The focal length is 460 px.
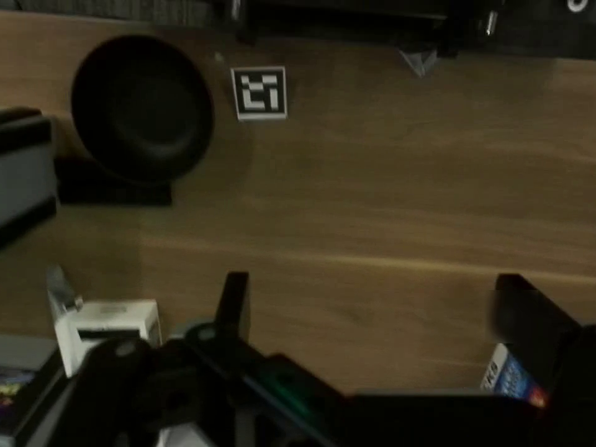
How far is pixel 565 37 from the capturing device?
511 mm

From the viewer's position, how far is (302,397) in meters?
0.086

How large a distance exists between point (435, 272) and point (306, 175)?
9.44 inches

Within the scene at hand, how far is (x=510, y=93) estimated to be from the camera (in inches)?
22.96

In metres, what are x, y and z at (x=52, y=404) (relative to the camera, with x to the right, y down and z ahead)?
(-0.344, 0.253, 0.628)

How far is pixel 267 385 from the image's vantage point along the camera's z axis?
88 mm

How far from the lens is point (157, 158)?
2.006ft

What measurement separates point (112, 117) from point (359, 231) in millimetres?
371

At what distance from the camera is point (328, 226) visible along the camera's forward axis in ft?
2.144

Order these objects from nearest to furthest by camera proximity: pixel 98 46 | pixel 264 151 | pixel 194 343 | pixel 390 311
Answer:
pixel 194 343 → pixel 98 46 → pixel 264 151 → pixel 390 311

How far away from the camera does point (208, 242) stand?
0.668 m

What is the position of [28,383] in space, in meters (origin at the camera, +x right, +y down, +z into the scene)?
(-0.378, 0.226, 0.630)

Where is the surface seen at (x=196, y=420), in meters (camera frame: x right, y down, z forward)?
(-0.026, 0.050, 0.115)

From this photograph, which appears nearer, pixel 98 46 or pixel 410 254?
pixel 98 46

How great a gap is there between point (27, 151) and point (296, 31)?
0.362 meters

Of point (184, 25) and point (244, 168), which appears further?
point (244, 168)

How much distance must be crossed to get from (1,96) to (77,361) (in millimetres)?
390

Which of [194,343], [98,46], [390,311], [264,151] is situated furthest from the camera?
[390,311]

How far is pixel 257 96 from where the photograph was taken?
58.6 centimetres

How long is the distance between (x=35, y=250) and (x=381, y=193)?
0.521 metres

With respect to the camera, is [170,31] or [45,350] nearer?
[170,31]

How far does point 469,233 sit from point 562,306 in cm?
19.1

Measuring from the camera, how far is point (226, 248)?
670mm
